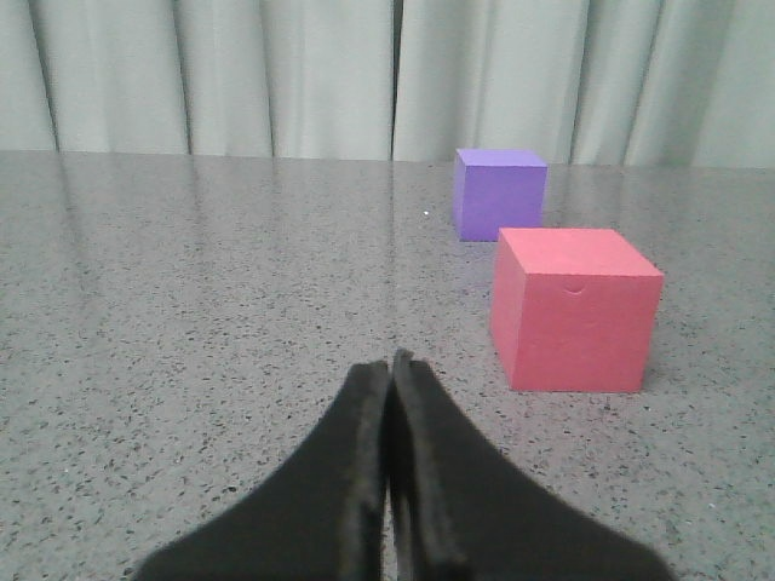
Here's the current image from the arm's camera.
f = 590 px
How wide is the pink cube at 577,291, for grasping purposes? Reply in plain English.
Measured across, the pink cube at 577,291 comes to 80 millimeters.
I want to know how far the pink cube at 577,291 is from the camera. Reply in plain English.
The range from the camera to the pink cube at 577,291 is 258 millimeters.
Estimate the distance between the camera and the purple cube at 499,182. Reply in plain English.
The depth of the purple cube at 499,182 is 445 millimeters.
